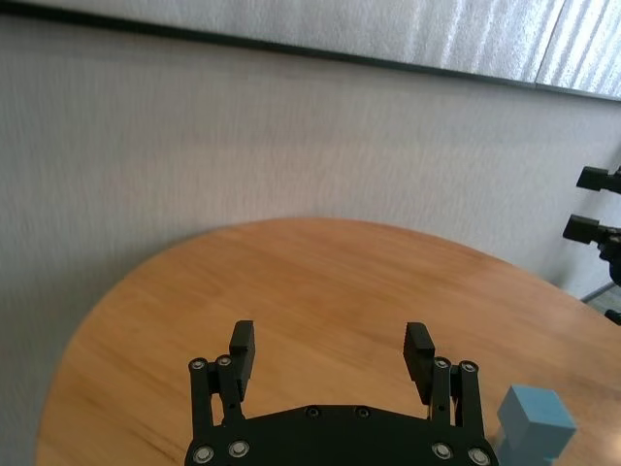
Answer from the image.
**Question:** What's the range from the camera to the point at (463, 134)? Give it in cm. Return JSON.
**Answer:** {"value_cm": 83.8}

**Question:** I want to know how far the point at (448, 312) is from the point at (89, 76). Give it in cm. Return JSON.
**Answer:** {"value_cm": 45.0}

**Question:** The point at (151, 73) from the point at (336, 389), distance? Give it in cm. Return JSON.
**Answer:** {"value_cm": 37.8}

